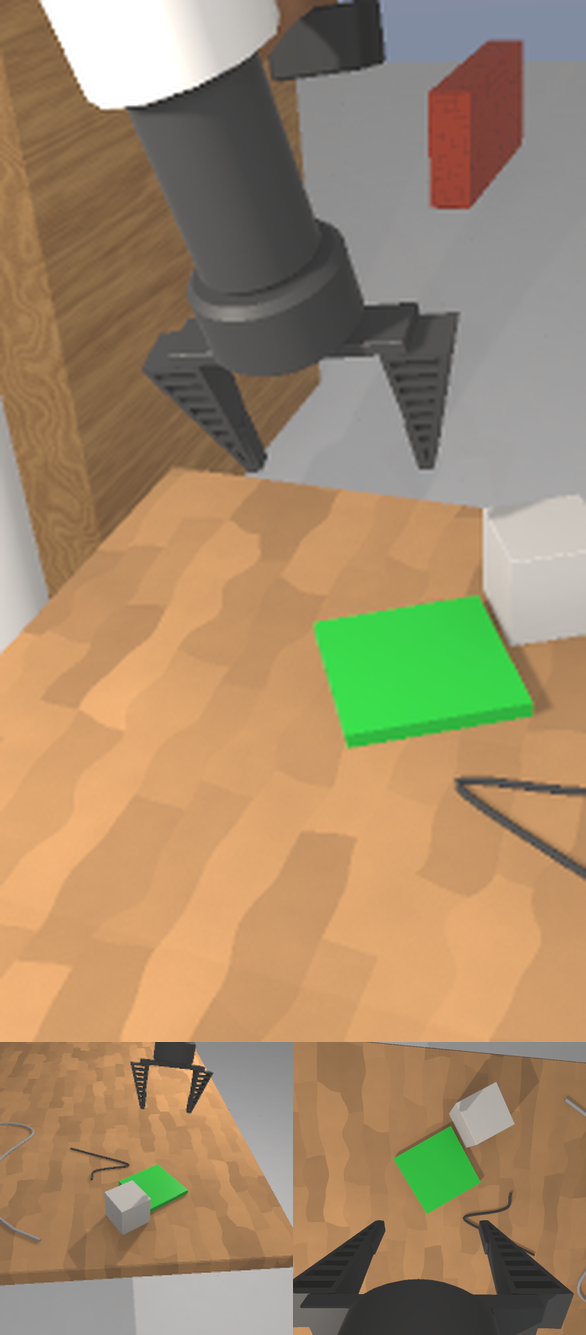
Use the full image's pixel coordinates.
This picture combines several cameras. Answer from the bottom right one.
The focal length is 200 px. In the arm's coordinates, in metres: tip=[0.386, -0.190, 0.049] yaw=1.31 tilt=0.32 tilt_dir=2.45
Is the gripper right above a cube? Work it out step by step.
Cube: pixel (481, 1115)
Where the gripper would land: (425, 1196)
Offset right in the picture: about 0.062 m
Offset up in the picture: about 0.094 m
Picture right, in the arm's axes = (cos(yaw), sin(yaw)) = (cos(1.31), sin(1.31)) = (0.258, 0.966)
Picture up, in the arm's axes = (-sin(yaw), cos(yaw)) = (-0.966, 0.258)
Move = offset right * picture right + offset up * picture up = 0.062 * (0.258, 0.966) + 0.094 * (-0.966, 0.258) = (-0.075, 0.084) m
New position = tip + move = (0.386, -0.190) + (-0.075, 0.084) = (0.311, -0.106) m
Length of the move = sqrt((-0.075)^2 + 0.084^2) = 0.113 m
Lined up (within 0.02 m)? 0.113 >= 0.02, so no
